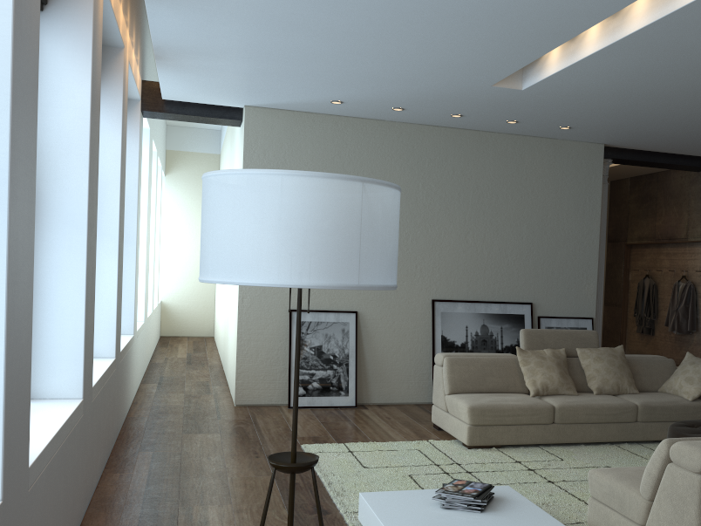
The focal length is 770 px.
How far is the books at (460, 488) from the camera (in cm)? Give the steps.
Opposite edges: (436, 490), (489, 493)
Physical span ≈ 28.9 cm
Span in the image = √((489 - 436)² + (493 - 490)²) = 53 px
Depth = focal length · physical span / span in the image = 770 · 28.9 / 53 = 419.9 cm
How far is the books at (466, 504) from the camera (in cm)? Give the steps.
Opposite edges: (440, 504), (493, 498)
Physical span ≈ 28.9 cm
Span in the image = √((493 - 440)² + (504 - 498)²) = 53 px
Depth = focal length · physical span / span in the image = 770 · 28.9 / 53 = 419.9 cm
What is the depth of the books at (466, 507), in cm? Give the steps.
Opposite edges: (440, 506), (484, 509)
Physical span ≈ 23.7 cm
Span in the image = √((484 - 440)² + (509 - 506)²) = 44 px
Depth = focal length · physical span / span in the image = 770 · 23.7 / 44 = 414.8 cm
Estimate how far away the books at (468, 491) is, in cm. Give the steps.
Opposite edges: (436, 491), (491, 494)
Physical span ≈ 30.1 cm
Span in the image = √((491 - 436)² + (494 - 491)²) = 55 px
Depth = focal length · physical span / span in the image = 770 · 30.1 / 55 = 421.4 cm
